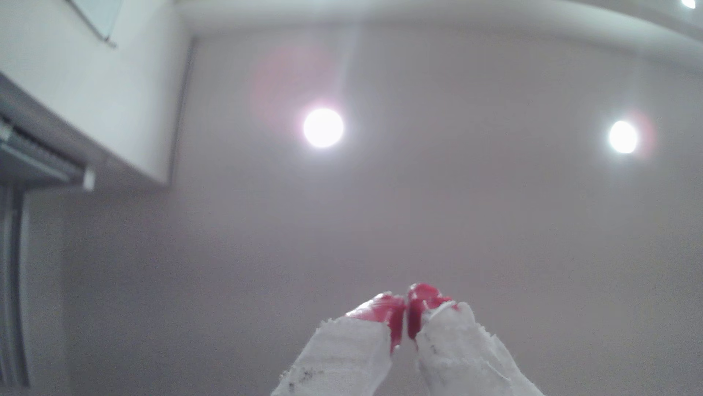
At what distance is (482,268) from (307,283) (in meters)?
0.298

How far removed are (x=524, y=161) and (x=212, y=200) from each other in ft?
1.867

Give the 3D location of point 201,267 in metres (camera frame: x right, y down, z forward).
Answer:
(-0.301, 0.108, 0.758)

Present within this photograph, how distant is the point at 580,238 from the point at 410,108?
0.398 meters

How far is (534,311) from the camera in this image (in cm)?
73.6

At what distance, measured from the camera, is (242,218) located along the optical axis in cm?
77.0

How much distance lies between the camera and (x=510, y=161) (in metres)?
0.781

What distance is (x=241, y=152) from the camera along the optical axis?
0.788 m

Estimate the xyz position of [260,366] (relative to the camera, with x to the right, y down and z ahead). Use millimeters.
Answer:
(-190, 279, 731)

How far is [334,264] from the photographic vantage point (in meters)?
0.756

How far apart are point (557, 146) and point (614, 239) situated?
21.8cm

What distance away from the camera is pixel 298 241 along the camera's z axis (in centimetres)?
76.3

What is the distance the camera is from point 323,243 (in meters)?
0.761

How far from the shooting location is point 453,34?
0.825 meters

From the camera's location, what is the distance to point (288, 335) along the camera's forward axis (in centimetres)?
73.9

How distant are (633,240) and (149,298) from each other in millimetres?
946

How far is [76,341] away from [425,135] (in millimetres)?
847

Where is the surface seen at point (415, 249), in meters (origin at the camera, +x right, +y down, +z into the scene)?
(0.077, 0.070, 0.758)
